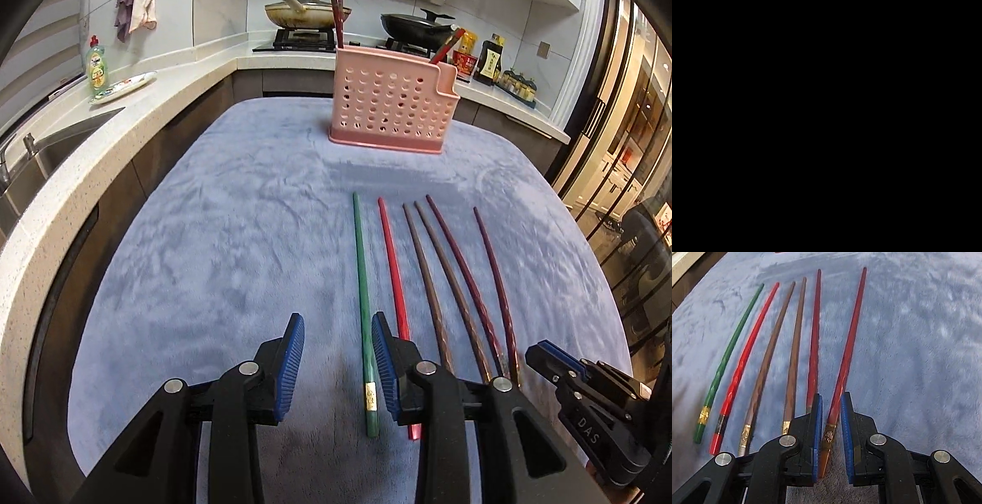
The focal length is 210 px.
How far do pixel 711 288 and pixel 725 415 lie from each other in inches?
12.07

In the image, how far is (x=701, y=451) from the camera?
0.165m

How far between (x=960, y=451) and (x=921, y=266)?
21.8cm

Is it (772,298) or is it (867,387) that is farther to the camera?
(772,298)

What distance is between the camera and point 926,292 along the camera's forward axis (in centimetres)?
19.1

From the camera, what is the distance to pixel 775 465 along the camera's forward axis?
6.6cm

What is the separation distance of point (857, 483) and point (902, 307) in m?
0.173

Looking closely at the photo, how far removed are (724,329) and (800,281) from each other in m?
0.123

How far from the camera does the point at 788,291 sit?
25.5 cm

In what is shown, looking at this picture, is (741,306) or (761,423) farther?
(741,306)

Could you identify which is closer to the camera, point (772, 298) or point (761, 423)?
point (761, 423)

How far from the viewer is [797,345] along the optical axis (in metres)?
0.197

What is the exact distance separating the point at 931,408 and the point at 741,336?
214 millimetres

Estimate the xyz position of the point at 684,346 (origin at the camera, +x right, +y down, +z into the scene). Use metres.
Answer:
(-0.221, -0.041, 0.264)

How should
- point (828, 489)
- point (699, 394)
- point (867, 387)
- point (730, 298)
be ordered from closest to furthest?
point (828, 489), point (867, 387), point (699, 394), point (730, 298)

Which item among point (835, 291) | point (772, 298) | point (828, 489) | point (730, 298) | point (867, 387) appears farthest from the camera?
point (730, 298)

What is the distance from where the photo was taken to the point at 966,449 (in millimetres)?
112

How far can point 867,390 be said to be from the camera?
15.7 cm

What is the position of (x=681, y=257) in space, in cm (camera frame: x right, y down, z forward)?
(-40.4, -30.8, 39.0)

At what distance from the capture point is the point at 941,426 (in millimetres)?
126

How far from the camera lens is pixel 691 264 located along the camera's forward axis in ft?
1.389

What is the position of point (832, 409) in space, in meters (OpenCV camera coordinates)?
(0.004, 0.024, 0.155)

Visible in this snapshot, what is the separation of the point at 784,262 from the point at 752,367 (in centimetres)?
21.8
